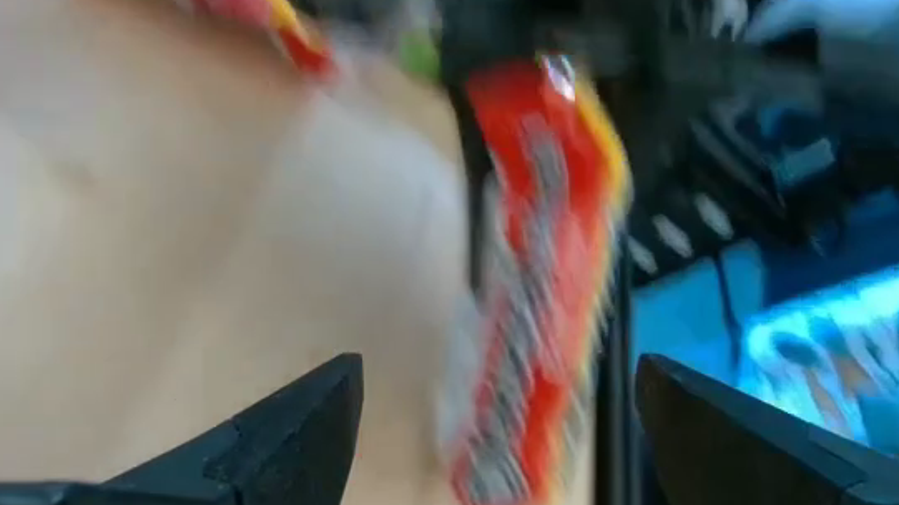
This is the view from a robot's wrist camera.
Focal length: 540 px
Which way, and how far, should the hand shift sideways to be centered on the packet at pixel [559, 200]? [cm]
right by 1.9cm
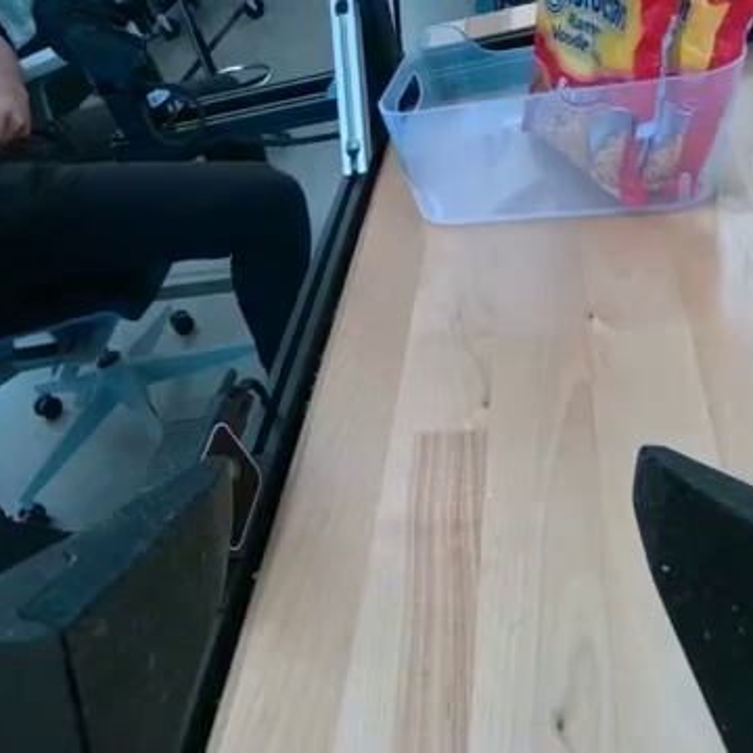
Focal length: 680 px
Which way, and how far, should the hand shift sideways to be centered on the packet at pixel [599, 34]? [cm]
right by 12.2cm
